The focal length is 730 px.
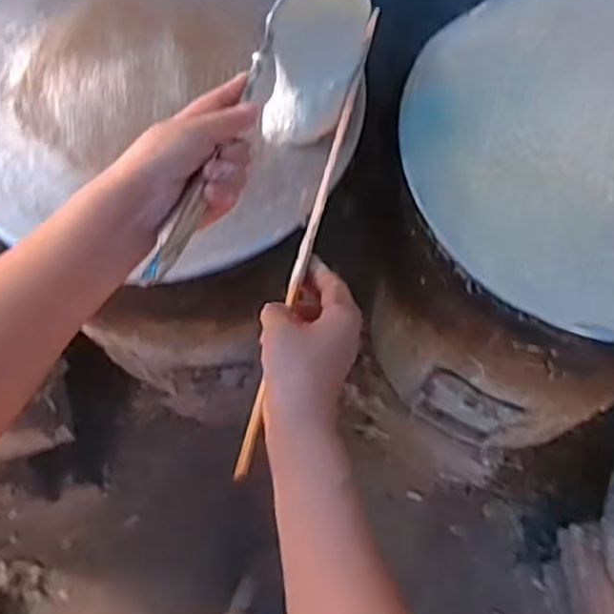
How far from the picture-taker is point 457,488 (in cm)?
140.6

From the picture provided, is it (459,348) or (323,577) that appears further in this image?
(459,348)

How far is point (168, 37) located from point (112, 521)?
1042 mm

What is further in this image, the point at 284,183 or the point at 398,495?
the point at 398,495

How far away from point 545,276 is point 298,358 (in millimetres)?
241

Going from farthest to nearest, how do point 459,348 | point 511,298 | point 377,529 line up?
point 377,529
point 459,348
point 511,298

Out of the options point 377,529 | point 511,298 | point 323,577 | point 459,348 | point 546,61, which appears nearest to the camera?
point 323,577

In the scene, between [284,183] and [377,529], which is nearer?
[284,183]

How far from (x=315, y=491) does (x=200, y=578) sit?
3.409 feet

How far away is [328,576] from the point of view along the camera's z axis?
44.6 cm

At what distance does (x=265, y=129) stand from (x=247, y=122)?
12.7 centimetres

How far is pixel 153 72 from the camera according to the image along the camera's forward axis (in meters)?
0.638

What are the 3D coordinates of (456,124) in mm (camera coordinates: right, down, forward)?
(138, -169, 649)

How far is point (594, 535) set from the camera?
106.3cm

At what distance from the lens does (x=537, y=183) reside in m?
0.625

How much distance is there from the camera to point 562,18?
0.682m

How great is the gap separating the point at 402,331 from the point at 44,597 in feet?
2.999

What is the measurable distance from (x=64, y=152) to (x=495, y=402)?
53.3 centimetres

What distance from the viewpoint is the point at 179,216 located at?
0.457 metres

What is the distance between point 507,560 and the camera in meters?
1.394

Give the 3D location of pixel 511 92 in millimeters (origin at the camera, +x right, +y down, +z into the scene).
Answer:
(192, -201, 655)

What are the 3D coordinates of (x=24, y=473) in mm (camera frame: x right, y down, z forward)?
(-413, 236, 1118)

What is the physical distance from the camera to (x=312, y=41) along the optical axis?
60.9 cm
